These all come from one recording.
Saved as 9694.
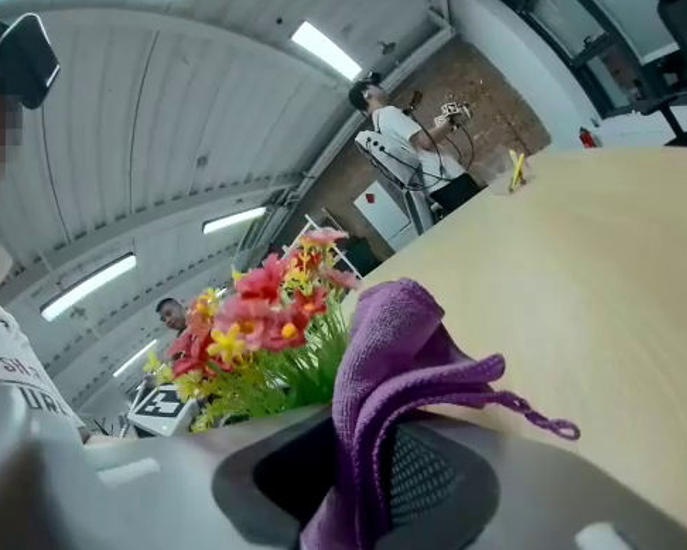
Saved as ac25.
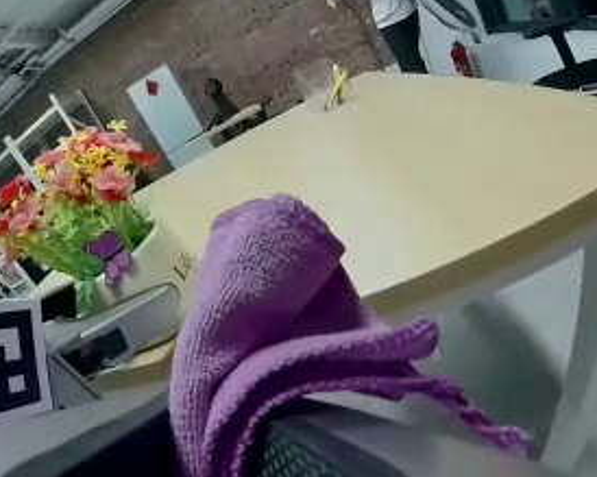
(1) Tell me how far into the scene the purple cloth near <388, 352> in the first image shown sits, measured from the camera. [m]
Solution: 0.08 metres
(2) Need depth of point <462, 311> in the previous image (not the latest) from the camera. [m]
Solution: 0.26 metres
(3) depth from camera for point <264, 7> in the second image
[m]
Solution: 3.41 metres
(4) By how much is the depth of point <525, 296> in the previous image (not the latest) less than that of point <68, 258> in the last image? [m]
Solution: 0.03 metres
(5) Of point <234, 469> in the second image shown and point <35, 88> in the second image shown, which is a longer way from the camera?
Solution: point <35, 88> in the second image shown
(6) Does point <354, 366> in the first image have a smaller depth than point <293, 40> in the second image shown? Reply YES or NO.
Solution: YES
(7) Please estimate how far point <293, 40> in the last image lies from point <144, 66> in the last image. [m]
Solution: 1.90 metres
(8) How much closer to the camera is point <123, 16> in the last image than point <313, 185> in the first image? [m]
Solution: 1.29 metres
